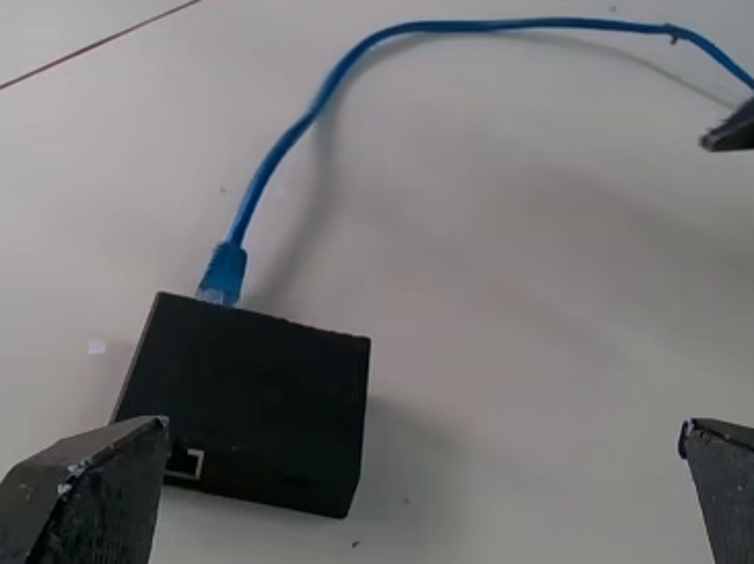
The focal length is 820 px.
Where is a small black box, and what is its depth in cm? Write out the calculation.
Pixel: (258, 396)
Endpoints: (129, 379), (360, 430)
Size in pixels = sqrt((360 - 129)**2 + (430 - 379)**2) = 237 px
Actual size ~ 5.3 cm
Depth = focal length * actual size / size in pixels = 820 * 5.3 / 237 = 18.3 cm
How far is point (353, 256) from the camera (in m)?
0.25
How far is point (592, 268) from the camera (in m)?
0.27
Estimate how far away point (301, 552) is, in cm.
17.5
